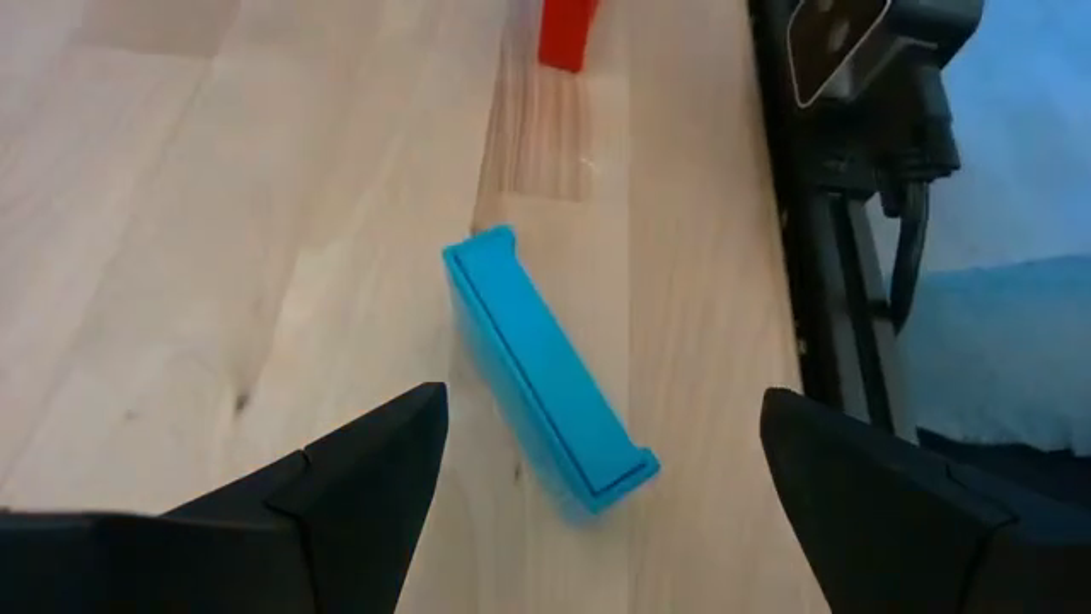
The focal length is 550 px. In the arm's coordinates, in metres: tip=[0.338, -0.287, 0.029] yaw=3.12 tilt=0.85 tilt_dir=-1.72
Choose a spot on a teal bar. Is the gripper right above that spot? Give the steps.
Teal bar: pixel (546, 370)
Going straight down, the gripper lands at: (601, 408)
Error right in the picture ≈ -0.011 m
Error up in the picture ≈ 0.006 m
Picture right, in the arm's axes = (cos(yaw), sin(yaw)) = (cos(3.12), sin(3.12)) = (-1.000, 0.022)
Picture up, in the arm's axes = (-sin(yaw), cos(yaw)) = (-0.022, -1.000)
Move = error right * picture right + error up * picture up = -0.011 * (-1.000, 0.022) + 0.006 * (-0.022, -1.000) = (0.011, -0.006) m
New position = tip + move = (0.338, -0.287) + (0.011, -0.006) = (0.349, -0.293) m
Distance to move = sqrt(0.011^2 + (-0.006)^2) = 0.013 m
Lined up (within 0.02 m)? 0.013 < 0.02, so yes
